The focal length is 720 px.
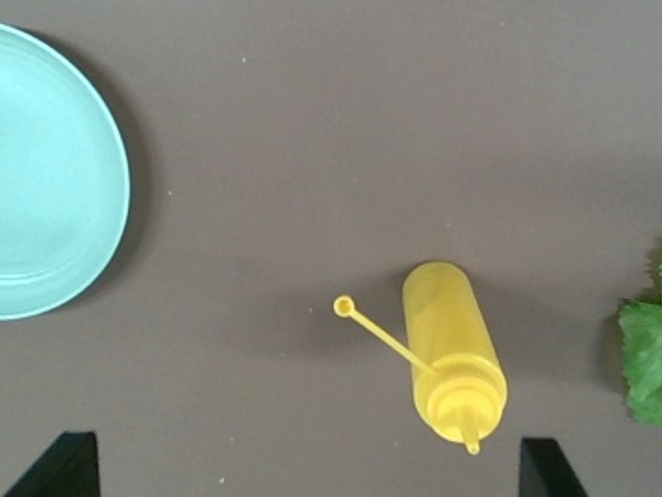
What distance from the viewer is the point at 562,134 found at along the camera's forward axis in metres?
0.460

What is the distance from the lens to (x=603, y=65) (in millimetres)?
444

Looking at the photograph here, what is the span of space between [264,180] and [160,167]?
0.229 feet

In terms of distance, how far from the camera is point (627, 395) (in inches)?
20.54

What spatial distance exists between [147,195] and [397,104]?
179mm

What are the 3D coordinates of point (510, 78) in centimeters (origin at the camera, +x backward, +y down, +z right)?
(-45.0, -10.9, 11.6)

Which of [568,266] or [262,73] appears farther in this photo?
[568,266]

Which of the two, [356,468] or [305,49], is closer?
[305,49]

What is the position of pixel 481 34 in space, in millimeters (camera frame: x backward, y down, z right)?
(-441, -136, 95)

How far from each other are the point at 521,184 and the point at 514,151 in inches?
0.93

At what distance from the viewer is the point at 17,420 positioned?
21.74 inches

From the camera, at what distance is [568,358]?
514 mm

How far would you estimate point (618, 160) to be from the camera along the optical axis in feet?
1.522

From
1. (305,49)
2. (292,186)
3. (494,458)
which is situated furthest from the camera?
(494,458)

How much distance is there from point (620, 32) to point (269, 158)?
9.42 inches

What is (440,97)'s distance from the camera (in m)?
0.456

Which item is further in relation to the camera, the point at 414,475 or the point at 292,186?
the point at 414,475

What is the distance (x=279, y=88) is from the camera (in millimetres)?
459

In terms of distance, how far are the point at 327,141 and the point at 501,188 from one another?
12.0 centimetres

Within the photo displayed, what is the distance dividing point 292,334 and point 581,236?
212mm

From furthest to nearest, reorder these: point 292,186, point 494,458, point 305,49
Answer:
1. point 494,458
2. point 292,186
3. point 305,49

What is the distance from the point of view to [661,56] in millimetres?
439

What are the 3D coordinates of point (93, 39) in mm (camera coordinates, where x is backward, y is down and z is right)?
(-455, -134, -152)
